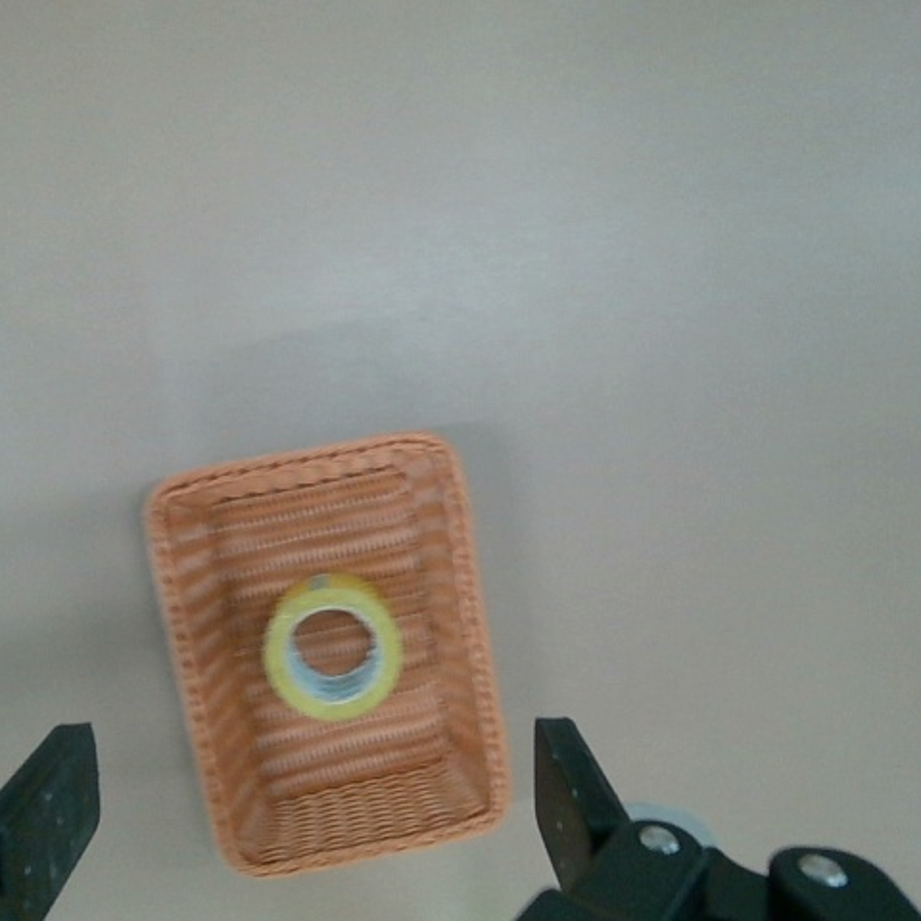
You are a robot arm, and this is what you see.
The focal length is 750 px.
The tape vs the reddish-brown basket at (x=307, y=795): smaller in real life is the tape.
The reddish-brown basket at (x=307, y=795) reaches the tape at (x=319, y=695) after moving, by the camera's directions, 0.5 in to the right, 4.1 in up and 1.7 in back.
